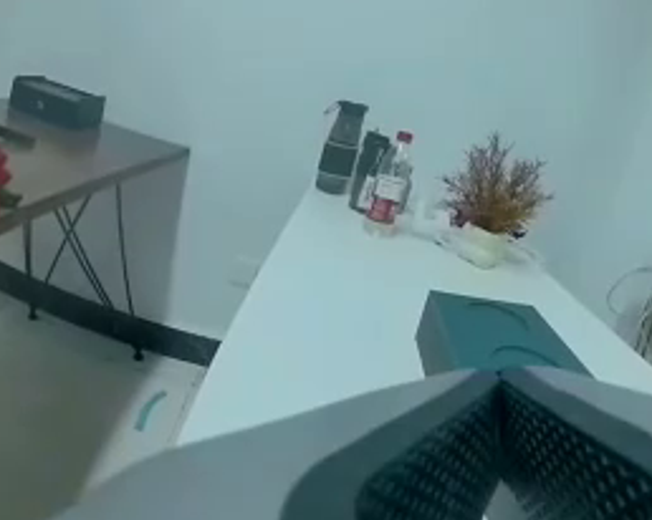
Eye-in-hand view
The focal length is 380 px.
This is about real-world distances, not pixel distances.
Compute the norm of the vector from point column 552, row 6 to point column 183, row 94.
=> about 1.3 metres
Guess how far point column 579, row 253 is from the lens.
=> about 1.4 metres
Find the depth of point column 183, row 94.
=> about 1.3 metres
what is distance of point column 630, row 157 to the camera
=> about 1.2 metres
I'd like the distance from the camera to point column 552, row 6.
=> about 1.0 metres
Do you think point column 259, row 79 or point column 519, row 273 is closer to the camera?
=> point column 519, row 273
I want to know how far point column 344, row 87 is from the camera.
=> about 1.2 metres
